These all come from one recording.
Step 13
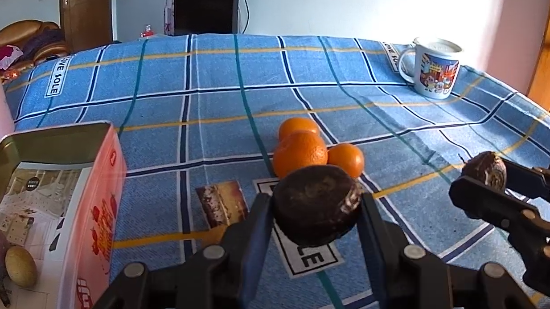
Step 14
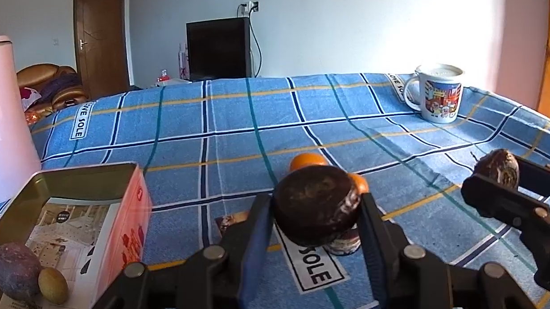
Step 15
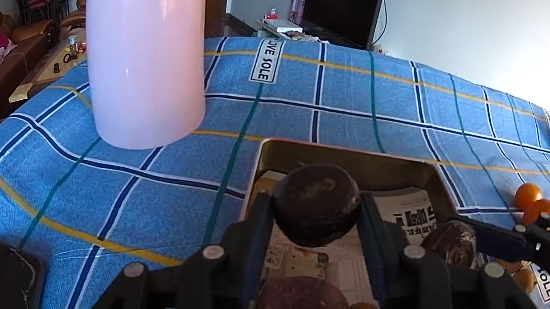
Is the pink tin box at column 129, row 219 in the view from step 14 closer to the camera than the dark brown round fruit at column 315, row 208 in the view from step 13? no
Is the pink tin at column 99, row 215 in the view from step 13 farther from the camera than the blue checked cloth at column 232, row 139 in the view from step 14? no
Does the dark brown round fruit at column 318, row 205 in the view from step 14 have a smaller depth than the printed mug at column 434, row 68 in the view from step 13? yes
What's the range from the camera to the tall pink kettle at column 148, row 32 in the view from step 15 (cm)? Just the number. 18.7
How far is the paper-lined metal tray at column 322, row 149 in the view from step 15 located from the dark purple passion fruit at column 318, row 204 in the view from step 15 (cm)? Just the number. 11.3
